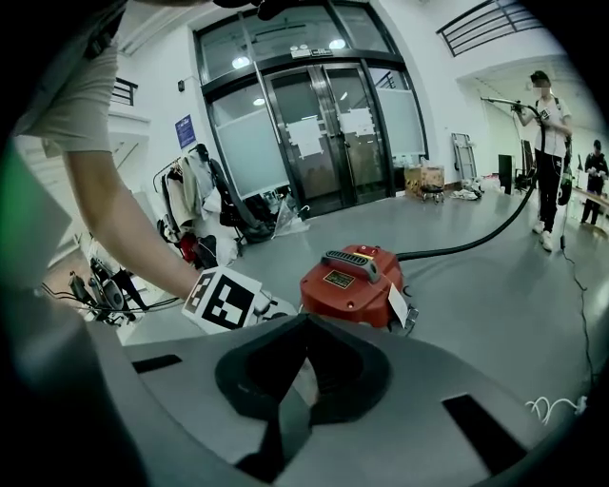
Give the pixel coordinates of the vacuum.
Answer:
[352, 281]

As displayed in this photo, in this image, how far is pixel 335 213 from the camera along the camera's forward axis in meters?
2.332

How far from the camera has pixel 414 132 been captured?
1.932 metres

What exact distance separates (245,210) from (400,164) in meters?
2.825

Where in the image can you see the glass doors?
[324,125]

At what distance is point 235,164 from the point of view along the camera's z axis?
200.6 centimetres

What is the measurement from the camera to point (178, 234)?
1.675 m

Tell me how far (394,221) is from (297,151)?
5.604ft

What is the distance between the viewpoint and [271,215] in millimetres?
2648

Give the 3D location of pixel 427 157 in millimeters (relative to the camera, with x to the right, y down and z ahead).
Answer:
(2394, -1691, 2090)

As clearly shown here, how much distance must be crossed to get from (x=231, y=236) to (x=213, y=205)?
50.7cm

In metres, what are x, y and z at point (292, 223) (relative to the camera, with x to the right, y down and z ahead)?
(-0.205, -0.289, 2.081)

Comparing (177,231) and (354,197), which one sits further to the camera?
(354,197)

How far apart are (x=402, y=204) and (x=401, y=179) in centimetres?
77.1

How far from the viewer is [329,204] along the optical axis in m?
2.396

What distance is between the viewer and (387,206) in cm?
202.5

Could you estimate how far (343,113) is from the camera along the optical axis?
5.795 feet

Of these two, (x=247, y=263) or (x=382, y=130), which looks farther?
(x=382, y=130)
